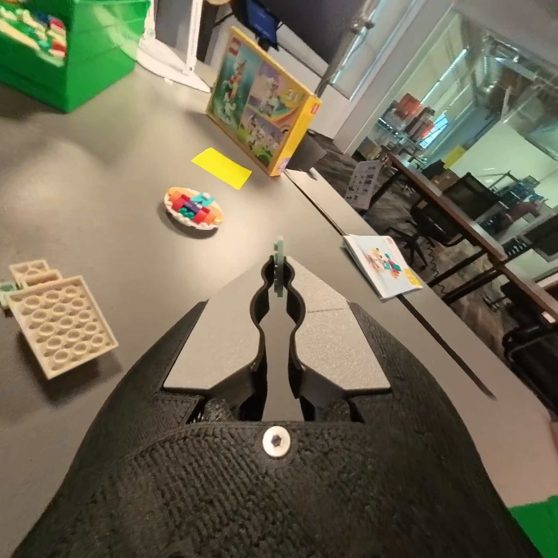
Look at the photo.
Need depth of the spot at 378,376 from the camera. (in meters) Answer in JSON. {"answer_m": 0.067}
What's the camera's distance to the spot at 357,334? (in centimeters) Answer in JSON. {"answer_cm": 8.1}
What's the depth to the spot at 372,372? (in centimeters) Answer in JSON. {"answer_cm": 6.8}
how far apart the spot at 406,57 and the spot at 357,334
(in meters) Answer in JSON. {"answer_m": 5.759}
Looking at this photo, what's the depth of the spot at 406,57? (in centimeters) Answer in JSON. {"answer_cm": 392.9}
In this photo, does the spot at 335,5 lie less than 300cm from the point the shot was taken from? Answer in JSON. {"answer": true}
